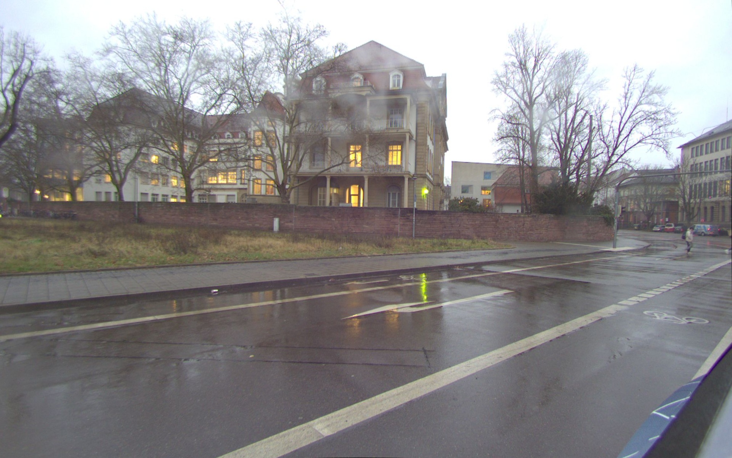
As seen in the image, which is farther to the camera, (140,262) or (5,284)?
(140,262)

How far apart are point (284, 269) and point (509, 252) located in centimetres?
1264

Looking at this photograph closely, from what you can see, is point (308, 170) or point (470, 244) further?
point (308, 170)

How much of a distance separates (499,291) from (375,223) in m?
22.5

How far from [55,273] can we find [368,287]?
23.4ft

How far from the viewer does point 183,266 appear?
408 inches

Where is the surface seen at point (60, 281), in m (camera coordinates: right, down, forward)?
(-6.24, 1.14, 7.86)

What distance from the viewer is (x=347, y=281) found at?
390 inches

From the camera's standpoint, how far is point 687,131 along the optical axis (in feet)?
96.1

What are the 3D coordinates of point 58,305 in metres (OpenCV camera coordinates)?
(-5.24, 1.36, 6.57)

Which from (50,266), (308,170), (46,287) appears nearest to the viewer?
(46,287)

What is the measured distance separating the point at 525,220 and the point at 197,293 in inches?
1149

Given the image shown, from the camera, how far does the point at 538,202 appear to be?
3972 centimetres

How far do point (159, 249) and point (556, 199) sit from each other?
101ft

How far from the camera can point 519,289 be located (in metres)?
8.93

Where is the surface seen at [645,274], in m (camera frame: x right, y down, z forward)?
(9.44, 1.57, 12.55)

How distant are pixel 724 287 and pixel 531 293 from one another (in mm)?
5856

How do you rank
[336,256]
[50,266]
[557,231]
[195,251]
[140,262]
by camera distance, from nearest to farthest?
[50,266], [140,262], [195,251], [336,256], [557,231]

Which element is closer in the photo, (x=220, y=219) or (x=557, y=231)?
(x=557, y=231)

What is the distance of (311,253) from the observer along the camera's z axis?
14.0 meters

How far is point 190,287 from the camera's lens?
799 centimetres

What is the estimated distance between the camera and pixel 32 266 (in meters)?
8.89

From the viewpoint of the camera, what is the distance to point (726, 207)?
73.5 m
